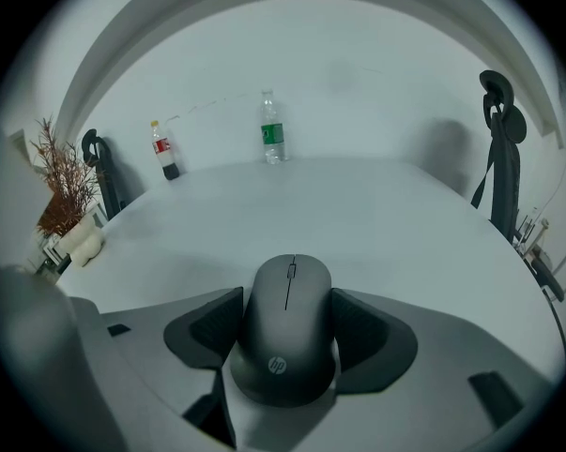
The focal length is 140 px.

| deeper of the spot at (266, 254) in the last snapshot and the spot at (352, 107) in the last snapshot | the spot at (352, 107) in the last snapshot |
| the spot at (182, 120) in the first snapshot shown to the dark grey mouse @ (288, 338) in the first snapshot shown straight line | 666 mm |
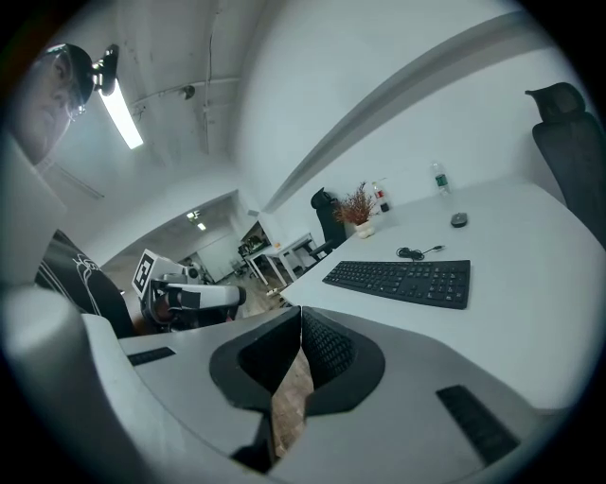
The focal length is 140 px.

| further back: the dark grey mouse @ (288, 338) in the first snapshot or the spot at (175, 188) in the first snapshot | the spot at (175, 188) in the first snapshot |
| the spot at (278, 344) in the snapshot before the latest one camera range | 67 mm |
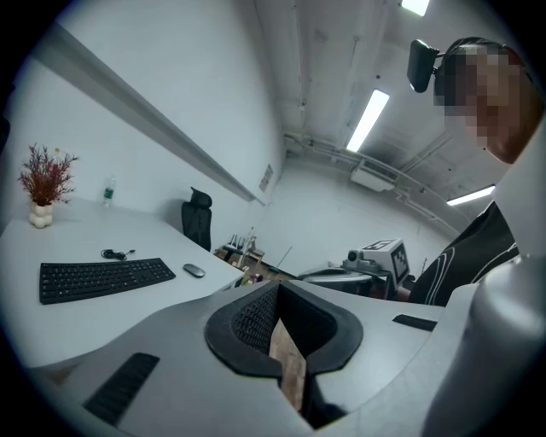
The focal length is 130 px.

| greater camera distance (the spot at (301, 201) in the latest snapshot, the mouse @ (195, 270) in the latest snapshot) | the spot at (301, 201) in the latest snapshot |
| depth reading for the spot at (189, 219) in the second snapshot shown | 4175 mm |
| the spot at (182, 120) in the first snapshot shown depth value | 387 mm |
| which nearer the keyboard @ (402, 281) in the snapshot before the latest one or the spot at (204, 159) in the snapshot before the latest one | the keyboard @ (402, 281) in the snapshot before the latest one |
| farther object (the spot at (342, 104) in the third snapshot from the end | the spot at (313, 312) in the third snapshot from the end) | the spot at (342, 104) in the third snapshot from the end |
